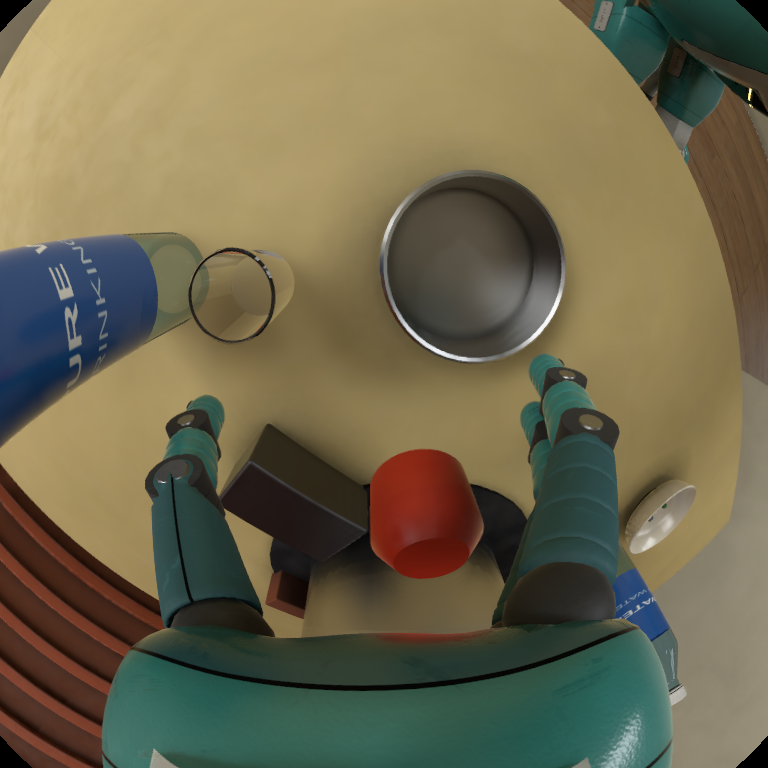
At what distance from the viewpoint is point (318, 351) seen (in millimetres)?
202

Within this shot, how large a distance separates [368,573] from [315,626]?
0.07 m

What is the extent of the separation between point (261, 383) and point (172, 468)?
0.460 feet

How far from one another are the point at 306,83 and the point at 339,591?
36.3cm

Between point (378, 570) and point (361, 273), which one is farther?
point (378, 570)

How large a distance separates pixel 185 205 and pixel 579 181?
0.27m

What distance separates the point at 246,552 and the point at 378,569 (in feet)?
0.57

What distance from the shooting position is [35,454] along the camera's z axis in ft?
0.79

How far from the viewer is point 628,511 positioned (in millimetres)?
305

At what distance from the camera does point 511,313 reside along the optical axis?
19.1cm

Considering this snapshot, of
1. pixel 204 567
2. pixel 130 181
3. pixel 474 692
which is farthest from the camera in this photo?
pixel 130 181

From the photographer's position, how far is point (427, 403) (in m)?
0.22

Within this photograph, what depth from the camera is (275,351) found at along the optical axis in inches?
7.89

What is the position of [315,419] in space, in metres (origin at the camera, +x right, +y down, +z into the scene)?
(-0.050, 0.026, 0.223)

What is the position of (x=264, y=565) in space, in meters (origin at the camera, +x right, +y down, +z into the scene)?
(-0.139, 0.211, 0.305)

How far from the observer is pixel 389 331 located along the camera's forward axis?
198 millimetres

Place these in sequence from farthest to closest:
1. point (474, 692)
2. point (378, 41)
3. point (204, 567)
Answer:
point (378, 41) → point (204, 567) → point (474, 692)

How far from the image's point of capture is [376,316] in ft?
0.64

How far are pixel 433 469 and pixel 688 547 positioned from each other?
0.87 m

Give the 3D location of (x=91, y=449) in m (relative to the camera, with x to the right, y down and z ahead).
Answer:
(-0.321, 0.072, 0.233)

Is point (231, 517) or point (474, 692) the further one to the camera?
point (231, 517)

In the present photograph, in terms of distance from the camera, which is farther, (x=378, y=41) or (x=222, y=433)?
(x=222, y=433)

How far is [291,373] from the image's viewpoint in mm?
207
